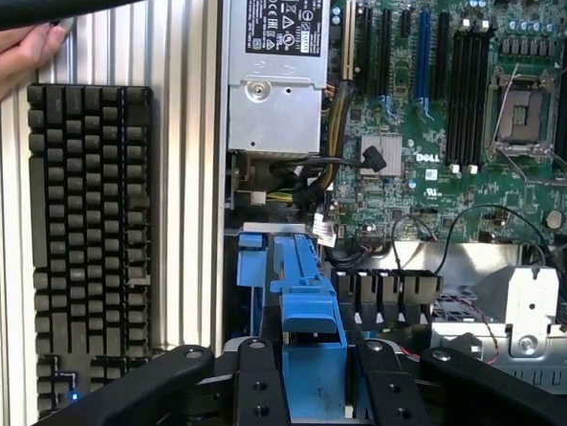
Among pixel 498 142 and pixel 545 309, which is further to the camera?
pixel 498 142

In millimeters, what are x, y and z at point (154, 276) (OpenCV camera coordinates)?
(-145, 71, 421)

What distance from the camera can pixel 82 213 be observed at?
15.28 inches

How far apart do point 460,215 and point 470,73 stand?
0.15 meters

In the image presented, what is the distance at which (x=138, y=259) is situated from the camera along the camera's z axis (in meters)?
0.39

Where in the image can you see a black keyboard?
(87, 237)

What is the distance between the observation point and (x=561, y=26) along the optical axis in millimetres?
411

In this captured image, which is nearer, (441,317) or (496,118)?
(441,317)

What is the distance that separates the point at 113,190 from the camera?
383 mm

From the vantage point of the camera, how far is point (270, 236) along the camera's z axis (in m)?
0.28

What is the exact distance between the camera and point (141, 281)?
399 millimetres

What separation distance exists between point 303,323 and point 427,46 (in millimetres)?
380

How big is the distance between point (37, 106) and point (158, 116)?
0.393 ft

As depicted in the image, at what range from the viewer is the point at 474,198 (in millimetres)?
424

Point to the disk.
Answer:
[309,295]

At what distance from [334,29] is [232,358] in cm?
37.0

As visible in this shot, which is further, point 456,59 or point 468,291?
point 468,291

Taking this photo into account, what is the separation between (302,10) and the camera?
249 mm

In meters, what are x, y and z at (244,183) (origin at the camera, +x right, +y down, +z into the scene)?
(-0.040, -0.030, 0.383)
